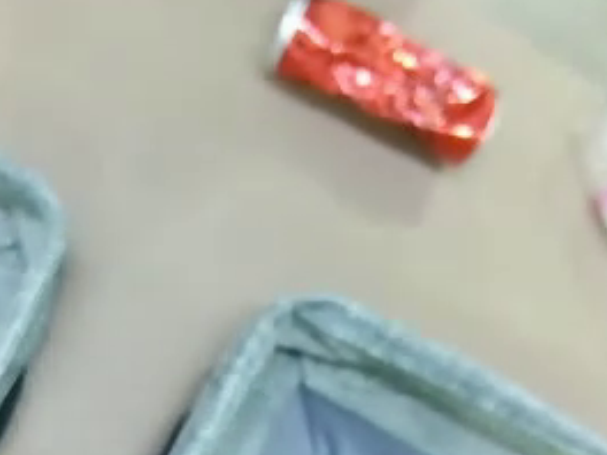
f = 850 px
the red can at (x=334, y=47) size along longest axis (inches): 5.0
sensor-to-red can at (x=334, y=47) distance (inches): 17.0
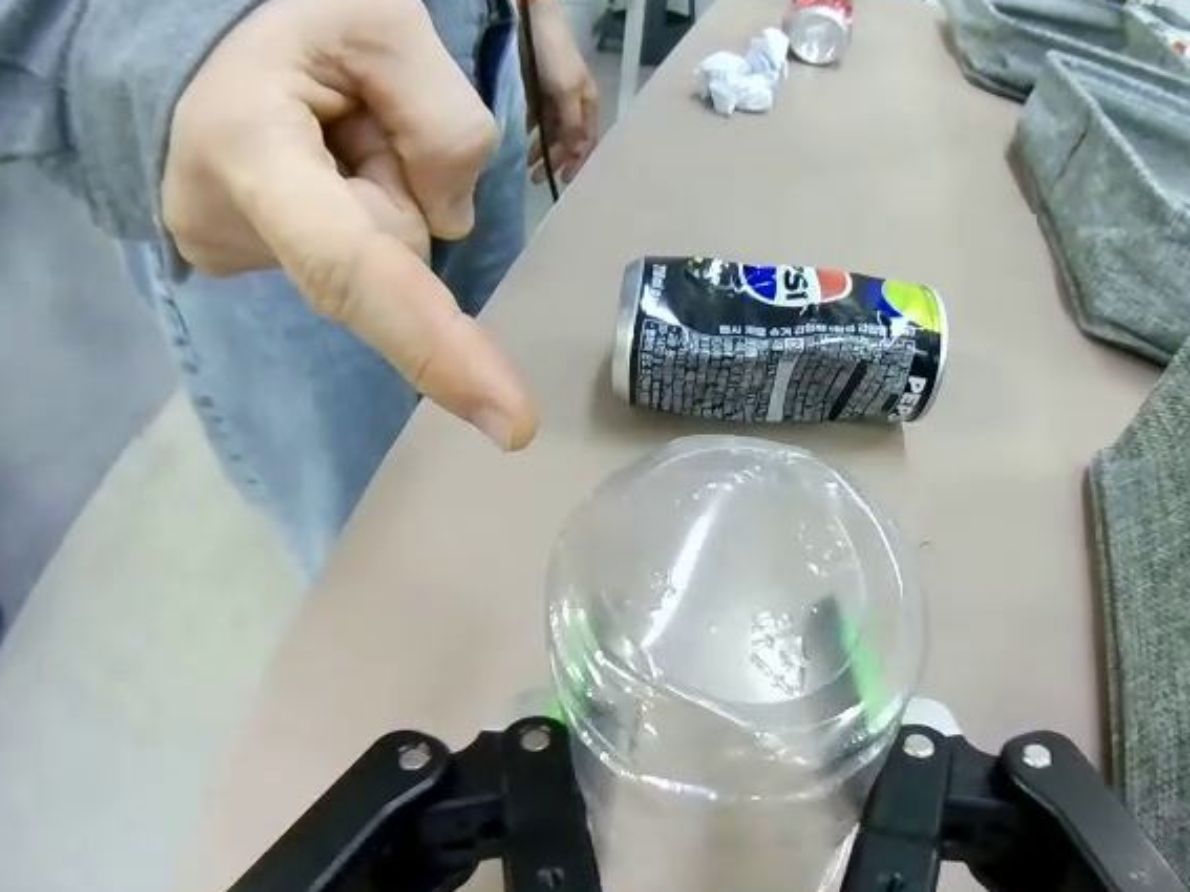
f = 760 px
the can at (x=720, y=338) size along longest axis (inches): 4.4
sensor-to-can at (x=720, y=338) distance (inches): 9.5
